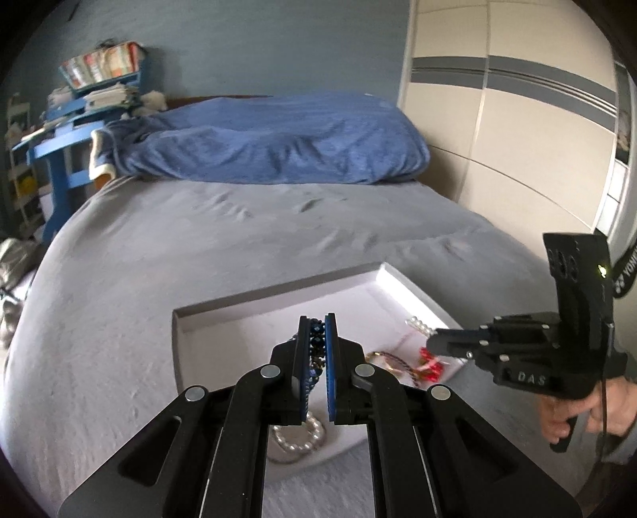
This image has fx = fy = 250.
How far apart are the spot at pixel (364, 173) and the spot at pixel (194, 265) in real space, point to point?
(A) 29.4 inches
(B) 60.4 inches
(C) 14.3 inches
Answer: A
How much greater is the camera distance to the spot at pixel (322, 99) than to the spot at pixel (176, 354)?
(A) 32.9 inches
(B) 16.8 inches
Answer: A
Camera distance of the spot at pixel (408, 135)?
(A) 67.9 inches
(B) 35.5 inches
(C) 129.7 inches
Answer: B
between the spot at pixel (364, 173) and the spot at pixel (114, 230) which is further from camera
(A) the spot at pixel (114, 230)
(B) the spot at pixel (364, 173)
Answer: B
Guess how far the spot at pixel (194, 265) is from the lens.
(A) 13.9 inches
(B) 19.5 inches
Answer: A
